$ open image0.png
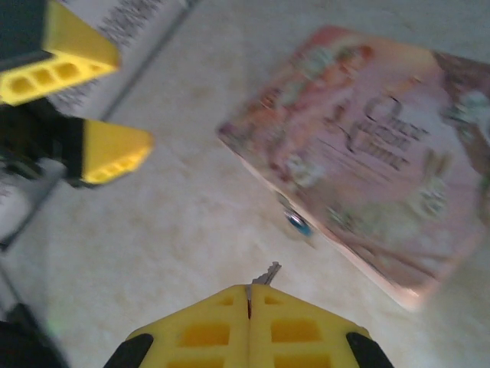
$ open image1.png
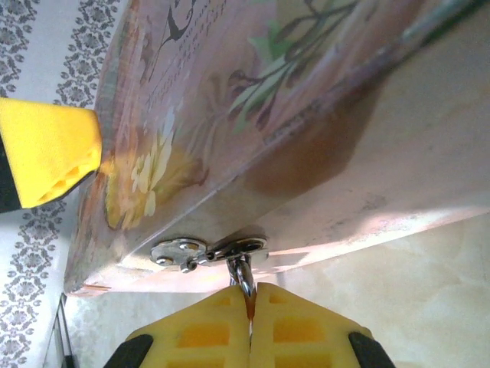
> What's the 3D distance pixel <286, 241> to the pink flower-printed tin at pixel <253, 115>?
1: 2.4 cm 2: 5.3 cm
2: 5.3 cm
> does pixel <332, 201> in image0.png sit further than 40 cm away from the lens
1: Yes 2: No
2: No
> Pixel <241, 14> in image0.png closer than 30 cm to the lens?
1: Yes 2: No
2: No
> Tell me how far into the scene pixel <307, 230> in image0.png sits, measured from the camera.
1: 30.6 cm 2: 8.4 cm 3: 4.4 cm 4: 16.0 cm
1: 30.6 cm
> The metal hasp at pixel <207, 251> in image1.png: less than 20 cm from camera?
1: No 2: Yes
2: Yes
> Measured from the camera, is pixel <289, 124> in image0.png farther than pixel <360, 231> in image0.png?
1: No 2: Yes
2: Yes
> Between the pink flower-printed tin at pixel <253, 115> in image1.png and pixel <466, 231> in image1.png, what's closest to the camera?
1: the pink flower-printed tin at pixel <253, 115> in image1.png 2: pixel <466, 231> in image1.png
1: the pink flower-printed tin at pixel <253, 115> in image1.png
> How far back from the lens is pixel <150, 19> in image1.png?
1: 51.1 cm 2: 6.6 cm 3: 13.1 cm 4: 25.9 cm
3: 13.1 cm
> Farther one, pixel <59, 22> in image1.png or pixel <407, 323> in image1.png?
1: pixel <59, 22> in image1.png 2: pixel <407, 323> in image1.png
1: pixel <59, 22> in image1.png
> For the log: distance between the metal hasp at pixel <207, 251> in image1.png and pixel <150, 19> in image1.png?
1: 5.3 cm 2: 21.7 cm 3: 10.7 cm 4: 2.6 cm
3: 10.7 cm
